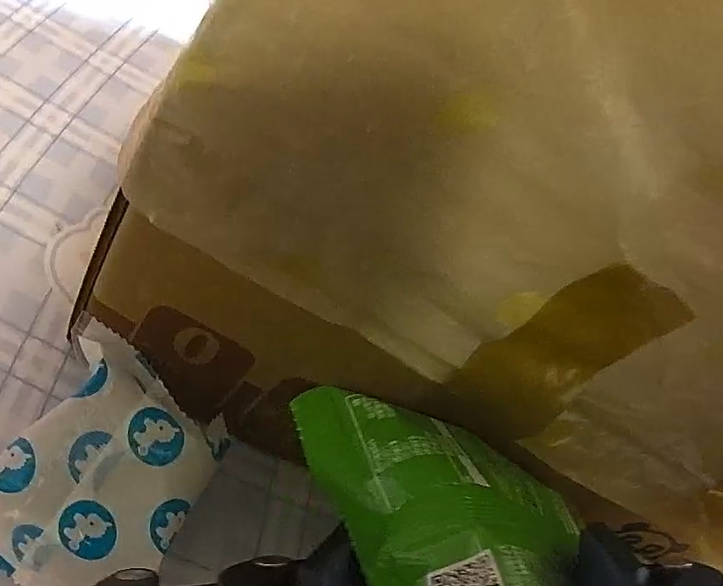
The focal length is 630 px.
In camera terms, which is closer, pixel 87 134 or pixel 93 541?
pixel 93 541

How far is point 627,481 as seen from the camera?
0.177 meters

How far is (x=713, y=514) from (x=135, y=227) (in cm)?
20.5

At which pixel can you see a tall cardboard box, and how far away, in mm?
(526, 151), 109 mm

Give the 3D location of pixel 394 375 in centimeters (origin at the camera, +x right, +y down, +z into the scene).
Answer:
(0.9, 2.1, 16.2)

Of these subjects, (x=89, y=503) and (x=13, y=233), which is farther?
(x=13, y=233)

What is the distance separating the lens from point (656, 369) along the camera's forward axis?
142mm

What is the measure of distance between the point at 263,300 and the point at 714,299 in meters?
0.104

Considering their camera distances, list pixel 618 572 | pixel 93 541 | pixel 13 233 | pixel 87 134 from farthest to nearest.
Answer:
1. pixel 87 134
2. pixel 13 233
3. pixel 93 541
4. pixel 618 572

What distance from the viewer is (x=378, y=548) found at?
120 millimetres

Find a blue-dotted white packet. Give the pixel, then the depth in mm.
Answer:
(85, 481), 146 mm

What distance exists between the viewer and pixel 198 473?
0.163 m

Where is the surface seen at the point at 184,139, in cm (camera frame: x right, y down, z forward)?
(-3.6, -3.2, 12.3)

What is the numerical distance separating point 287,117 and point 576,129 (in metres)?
0.053

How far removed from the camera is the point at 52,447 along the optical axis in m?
0.145

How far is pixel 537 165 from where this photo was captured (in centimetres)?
11.1

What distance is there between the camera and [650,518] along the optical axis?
188mm

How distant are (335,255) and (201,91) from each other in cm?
4.6

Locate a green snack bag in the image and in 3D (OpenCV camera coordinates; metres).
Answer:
(449,532), at (0.017, 0.048, 0.118)

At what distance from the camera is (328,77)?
108mm
